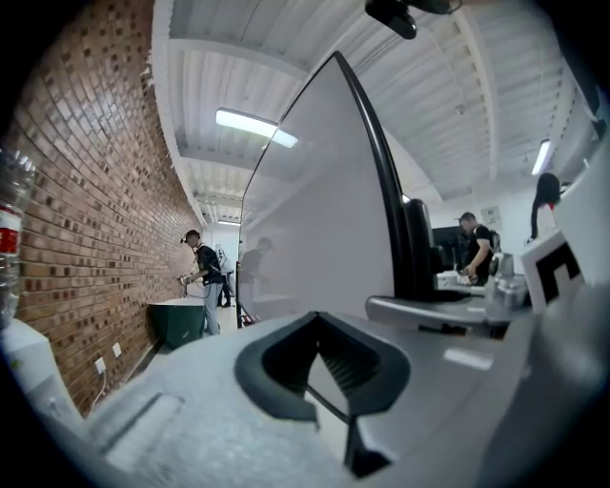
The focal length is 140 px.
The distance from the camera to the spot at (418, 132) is 4.3 ft.
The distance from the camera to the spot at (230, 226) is 10.5 ft.
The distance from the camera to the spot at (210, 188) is 8.8 ft.
